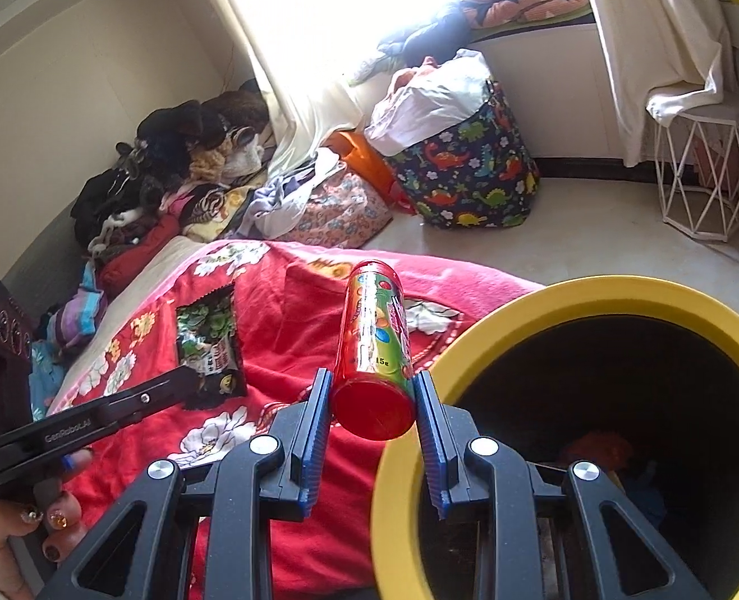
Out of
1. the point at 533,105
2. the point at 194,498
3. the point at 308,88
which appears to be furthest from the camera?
the point at 308,88

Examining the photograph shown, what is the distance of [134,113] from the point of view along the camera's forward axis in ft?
5.758

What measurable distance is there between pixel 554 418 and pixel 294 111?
173.0 cm

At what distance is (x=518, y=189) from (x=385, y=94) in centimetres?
84.9

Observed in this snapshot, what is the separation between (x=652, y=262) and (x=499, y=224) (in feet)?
1.880

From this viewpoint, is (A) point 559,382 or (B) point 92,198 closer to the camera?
(A) point 559,382

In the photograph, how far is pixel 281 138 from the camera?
164.6 centimetres

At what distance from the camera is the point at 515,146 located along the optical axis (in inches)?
41.12

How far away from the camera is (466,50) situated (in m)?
0.946

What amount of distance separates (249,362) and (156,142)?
66.05 inches

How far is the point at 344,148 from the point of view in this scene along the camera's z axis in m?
1.523

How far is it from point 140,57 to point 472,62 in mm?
2384

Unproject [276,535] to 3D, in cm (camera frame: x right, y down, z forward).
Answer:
(-6.7, 16.9, 19.7)

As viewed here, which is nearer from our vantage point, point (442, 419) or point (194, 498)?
point (194, 498)

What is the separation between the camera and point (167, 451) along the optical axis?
0.283m

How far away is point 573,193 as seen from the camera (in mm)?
1124

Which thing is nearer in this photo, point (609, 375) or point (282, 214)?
point (609, 375)

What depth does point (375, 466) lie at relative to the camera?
220 mm

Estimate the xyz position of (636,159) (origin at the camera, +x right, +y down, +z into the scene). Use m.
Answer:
(0.900, -0.472, 0.830)

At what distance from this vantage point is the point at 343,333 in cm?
13.1

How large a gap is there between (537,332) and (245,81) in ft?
7.578

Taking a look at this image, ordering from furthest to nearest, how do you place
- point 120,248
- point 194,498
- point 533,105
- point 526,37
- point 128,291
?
point 120,248, point 128,291, point 533,105, point 526,37, point 194,498

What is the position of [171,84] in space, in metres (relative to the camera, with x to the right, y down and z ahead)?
(-1.481, -1.591, 1.871)
